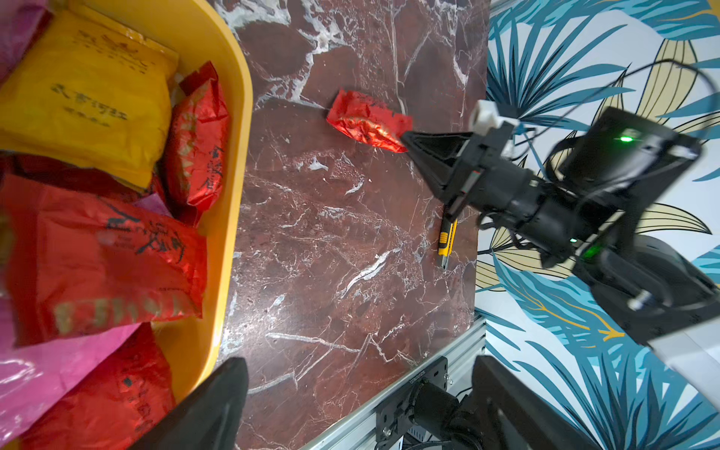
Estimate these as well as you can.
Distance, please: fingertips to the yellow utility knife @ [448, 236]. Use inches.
16.0 in, roughly.
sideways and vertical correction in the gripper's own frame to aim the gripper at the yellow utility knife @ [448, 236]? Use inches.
It's 6.6 in right and 5.6 in down.
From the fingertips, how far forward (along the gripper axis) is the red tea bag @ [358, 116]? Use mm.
241 mm forward.
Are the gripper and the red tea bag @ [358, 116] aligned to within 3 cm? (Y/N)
N
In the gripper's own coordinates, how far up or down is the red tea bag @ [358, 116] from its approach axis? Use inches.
Go 2.4 in up.
